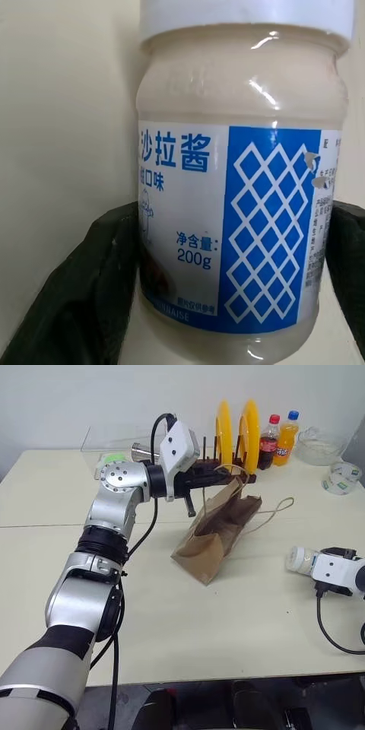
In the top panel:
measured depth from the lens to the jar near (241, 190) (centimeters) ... 6.3
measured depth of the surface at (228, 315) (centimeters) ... 7.1
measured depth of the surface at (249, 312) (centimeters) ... 7.1
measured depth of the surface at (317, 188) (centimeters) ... 6.8
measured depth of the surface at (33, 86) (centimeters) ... 8.1
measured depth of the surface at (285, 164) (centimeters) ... 6.3
